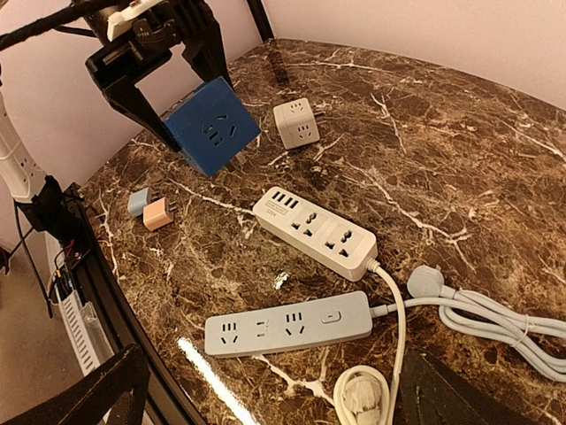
Looking from the camera, where would a wedge on the blue cube socket at x=210, y=127 stop it from drifting sideways into the white socket block at x=295, y=121, left or right?
A. right
B. left
A
If this camera image were flipped horizontally once, which side of the blue cube socket at x=210, y=127 would the adapter at x=340, y=318 be on: right or left?
A. left
B. right
A
Suppose both were swapped for identical balls at the same spots. Which ball would appear larger, the white socket block at x=295, y=121 or the blue cube socket at x=210, y=127?
A. the blue cube socket
B. the white socket block
A
If I tell someone to run a cable straight from the camera to one object, which needs less cable, the white socket block at x=295, y=121 or the adapter at x=340, y=318?
A. the white socket block
B. the adapter
B
Sweeping your gaze up the frame from its lower edge, which would you notice first, the white socket block at x=295, y=121 or the adapter at x=340, y=318?
A. the white socket block
B. the adapter
B
